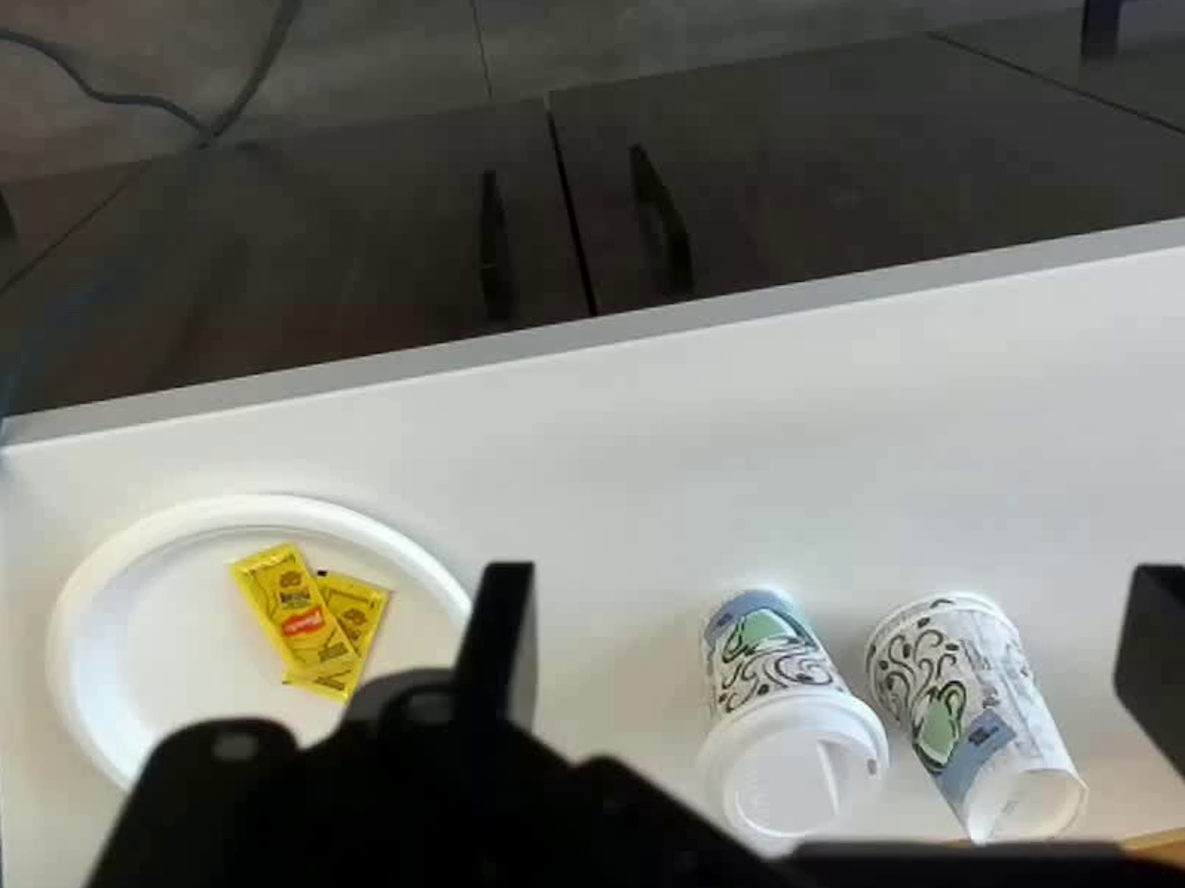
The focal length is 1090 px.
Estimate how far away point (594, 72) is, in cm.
128.5
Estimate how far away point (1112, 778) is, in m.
0.702
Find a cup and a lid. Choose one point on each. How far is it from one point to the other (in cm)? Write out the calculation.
Cup: at (948, 670), depth ≈ 57.2 cm
Lid: at (796, 755), depth ≈ 49.6 cm
Difference in the image plane ≈ 9.5 cm
Depth difference = 57.2 - 49.6 = 7.6 cm
Total distance = √(difference in the image plane² + depth difference²) = √(9.5² + 7.6²) = 12.2 cm
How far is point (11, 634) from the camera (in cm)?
56.6
